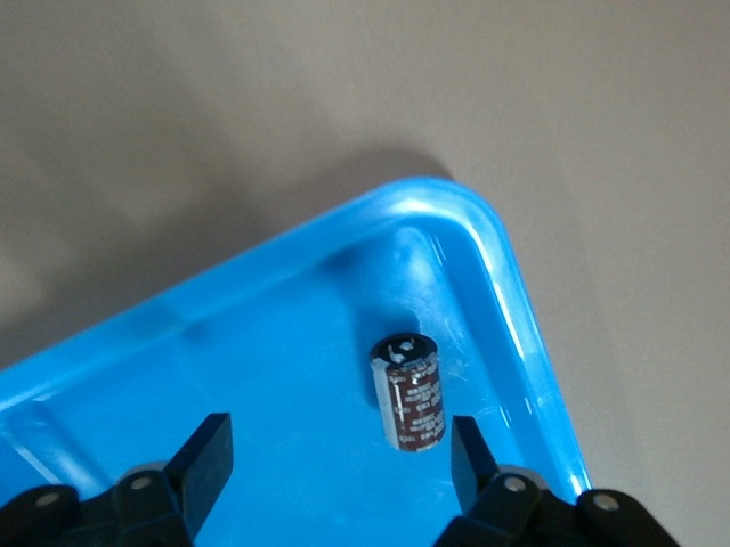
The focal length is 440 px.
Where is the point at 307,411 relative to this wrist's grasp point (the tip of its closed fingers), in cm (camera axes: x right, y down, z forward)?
(-2.0, 0.4, 5.6)

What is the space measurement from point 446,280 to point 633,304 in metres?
0.103

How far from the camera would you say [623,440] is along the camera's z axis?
0.847 feet

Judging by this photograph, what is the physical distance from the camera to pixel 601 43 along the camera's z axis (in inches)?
6.89

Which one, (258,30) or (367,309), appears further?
(367,309)

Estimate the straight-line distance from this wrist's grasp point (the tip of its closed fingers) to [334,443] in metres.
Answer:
0.070

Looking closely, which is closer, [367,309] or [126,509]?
[126,509]

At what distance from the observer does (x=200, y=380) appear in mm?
206

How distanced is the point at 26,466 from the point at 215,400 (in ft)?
0.306

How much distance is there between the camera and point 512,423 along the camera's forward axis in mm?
233

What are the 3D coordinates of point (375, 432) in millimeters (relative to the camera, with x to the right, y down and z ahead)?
(4, 80, 230)

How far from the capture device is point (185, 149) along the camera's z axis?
17.2cm

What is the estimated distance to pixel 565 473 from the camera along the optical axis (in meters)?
0.213

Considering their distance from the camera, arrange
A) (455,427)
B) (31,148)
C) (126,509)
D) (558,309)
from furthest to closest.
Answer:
(558,309) → (31,148) → (455,427) → (126,509)

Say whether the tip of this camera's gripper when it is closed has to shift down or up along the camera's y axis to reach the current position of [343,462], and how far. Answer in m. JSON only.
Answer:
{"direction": "down", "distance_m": 0.036}

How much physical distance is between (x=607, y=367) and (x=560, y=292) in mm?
58

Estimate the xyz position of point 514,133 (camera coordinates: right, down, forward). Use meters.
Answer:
(0.061, -0.061, 0.184)

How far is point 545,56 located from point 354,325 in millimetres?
138

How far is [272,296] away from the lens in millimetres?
195

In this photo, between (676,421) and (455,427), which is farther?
(676,421)

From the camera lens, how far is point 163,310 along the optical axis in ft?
0.527

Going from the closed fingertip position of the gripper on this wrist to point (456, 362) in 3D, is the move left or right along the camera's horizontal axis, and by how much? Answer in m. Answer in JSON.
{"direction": "right", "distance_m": 0.054}

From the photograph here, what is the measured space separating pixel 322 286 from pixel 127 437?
0.403 feet

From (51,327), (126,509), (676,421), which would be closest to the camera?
(126,509)

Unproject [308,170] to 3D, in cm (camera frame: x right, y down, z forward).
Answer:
(-2.5, -4.4, 18.0)

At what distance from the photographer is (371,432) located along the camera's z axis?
0.754 ft

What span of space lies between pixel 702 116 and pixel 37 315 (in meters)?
0.301
